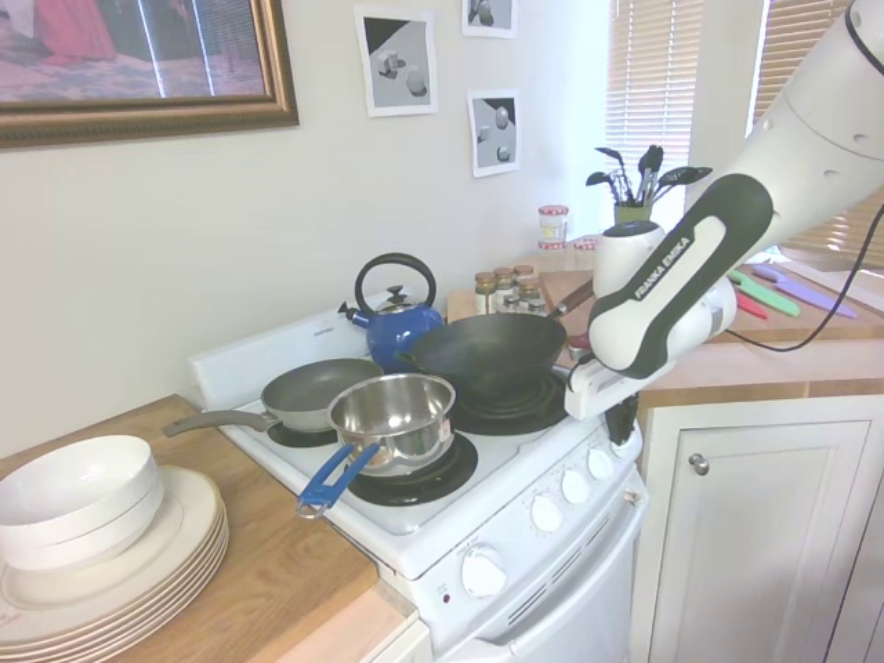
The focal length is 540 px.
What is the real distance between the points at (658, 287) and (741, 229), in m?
0.094
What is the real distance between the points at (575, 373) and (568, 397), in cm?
4.4
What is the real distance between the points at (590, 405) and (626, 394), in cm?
7.1
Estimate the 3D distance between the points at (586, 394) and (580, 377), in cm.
2.4
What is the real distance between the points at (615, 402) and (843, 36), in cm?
49.5
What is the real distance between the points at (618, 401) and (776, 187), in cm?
39.7
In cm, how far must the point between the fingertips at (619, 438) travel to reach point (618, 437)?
1.8
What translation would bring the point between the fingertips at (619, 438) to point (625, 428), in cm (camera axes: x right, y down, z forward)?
0.0, -1.9, -2.4
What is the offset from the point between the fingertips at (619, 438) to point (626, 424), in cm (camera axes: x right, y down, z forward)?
0.3, -2.5, -2.3
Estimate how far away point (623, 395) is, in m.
0.769
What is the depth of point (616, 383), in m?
0.750
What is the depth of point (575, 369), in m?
0.717
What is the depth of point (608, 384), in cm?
74.5
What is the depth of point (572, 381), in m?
0.721
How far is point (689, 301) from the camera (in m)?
0.508
